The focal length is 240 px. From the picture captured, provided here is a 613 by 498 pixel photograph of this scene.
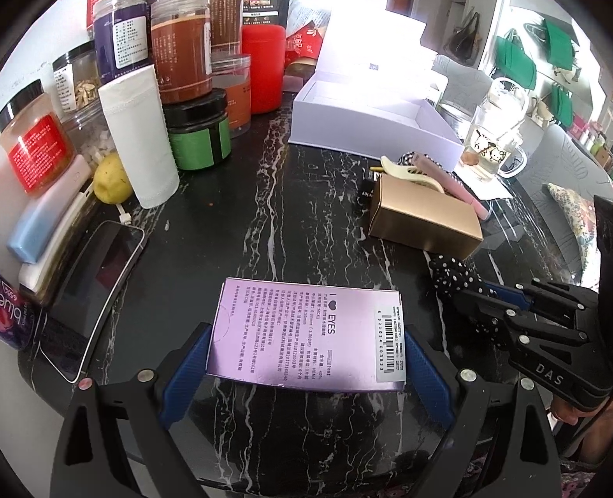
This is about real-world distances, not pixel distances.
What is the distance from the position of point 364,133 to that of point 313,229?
0.483 feet

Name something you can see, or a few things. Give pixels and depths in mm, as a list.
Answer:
- purple box [305, 337]: 100 mm

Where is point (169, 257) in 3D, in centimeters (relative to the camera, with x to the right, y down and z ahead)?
(-10.8, 0.6, 16.6)

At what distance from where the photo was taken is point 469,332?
152 mm

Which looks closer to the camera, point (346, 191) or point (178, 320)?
point (178, 320)

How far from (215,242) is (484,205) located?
33.5cm

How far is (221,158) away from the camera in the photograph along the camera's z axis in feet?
0.768

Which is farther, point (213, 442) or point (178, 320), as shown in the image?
point (178, 320)

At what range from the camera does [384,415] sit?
114 millimetres

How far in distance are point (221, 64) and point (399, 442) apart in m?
0.376

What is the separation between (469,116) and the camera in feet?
1.431

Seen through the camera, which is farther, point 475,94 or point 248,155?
point 475,94

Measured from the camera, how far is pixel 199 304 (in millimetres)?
147

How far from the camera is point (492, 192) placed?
11.28 inches

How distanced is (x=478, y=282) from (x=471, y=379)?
11.3 centimetres

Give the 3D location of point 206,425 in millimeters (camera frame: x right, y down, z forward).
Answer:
(-58, 102, 101)

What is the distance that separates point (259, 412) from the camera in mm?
111

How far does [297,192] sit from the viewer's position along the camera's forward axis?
223 millimetres
